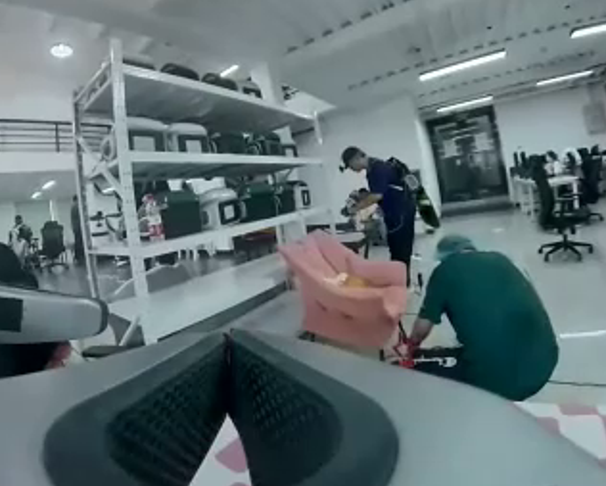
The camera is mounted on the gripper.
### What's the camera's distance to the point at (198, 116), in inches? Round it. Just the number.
74

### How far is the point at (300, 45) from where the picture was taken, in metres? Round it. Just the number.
3.12

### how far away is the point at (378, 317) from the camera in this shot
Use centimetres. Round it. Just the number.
168

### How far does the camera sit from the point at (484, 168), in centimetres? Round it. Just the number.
541

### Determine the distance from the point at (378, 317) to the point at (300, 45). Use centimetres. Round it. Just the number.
321

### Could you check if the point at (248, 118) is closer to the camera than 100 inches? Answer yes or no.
Yes.

